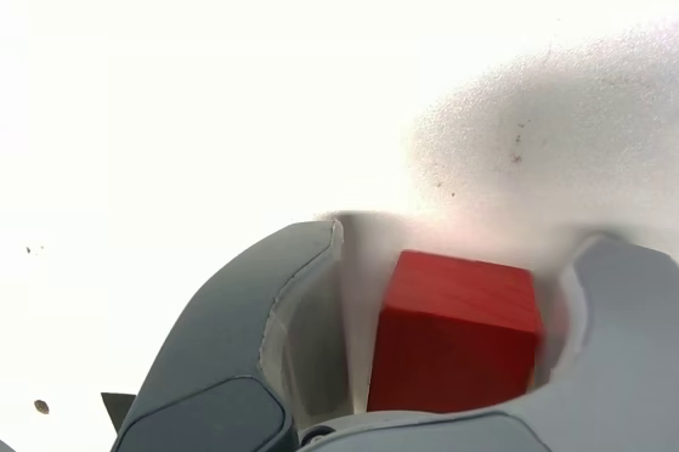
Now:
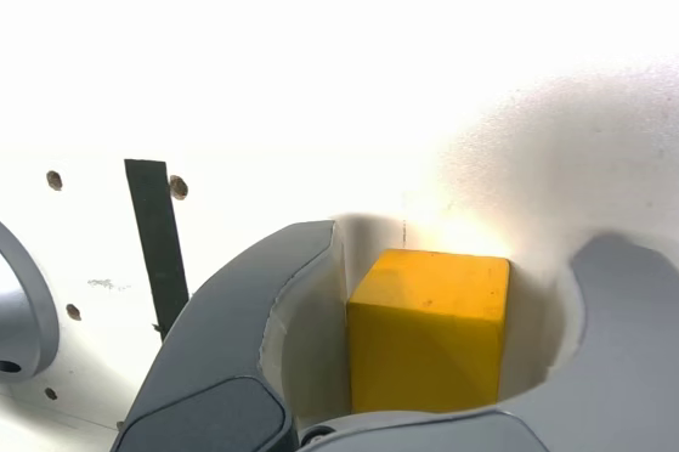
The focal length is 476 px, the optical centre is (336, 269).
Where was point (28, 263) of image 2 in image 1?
out of view
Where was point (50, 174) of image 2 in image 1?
[36, 401]
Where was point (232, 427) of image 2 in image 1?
on the gripper
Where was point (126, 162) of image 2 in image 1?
[101, 393]
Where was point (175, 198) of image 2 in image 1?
hidden
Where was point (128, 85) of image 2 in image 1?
[94, 341]
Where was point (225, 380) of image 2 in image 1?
on the gripper
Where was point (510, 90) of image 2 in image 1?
hidden
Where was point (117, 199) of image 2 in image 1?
[97, 419]
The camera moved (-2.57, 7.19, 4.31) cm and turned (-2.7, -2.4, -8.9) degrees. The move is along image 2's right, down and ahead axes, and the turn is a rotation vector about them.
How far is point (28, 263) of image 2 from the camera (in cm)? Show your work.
Match in image 1: out of view, so can't triangulate
Estimated depth: about 22.4 cm
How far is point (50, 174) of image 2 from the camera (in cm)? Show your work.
Match in image 1: (36, 401)
Lens distortion: small
Without the rotation = (36, 401) rotated by (2.7, 2.4, 8.9) degrees = (51, 330)
Shift in y = 330 - 174 = 156 px
Pixels from centre = 330 - 269 = 61 px
Depth = (focal length * move down - pixels from centre * move ahead) / shift = (476 * 7.19 - 61 * 4.31) / 156 = (3422.44 - 262.91) / 156 = 3159.53 / 156 = 20.3 cm
